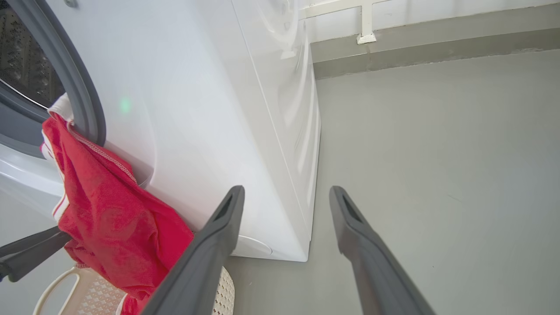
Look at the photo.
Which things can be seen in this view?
There is a white laundry machine, red fabric with white edging, a pale basket, dark gripper fingers, a grey floor and part of a white metal frame.
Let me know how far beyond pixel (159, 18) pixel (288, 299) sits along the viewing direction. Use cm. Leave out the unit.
25.2
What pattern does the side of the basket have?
It is dotted with small holes.
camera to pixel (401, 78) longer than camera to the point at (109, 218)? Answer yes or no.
Yes
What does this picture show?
A gripper is working beside a white front-loading laundry machine, with red fabric hanging from its round opening down towards a basket on a grey floor.
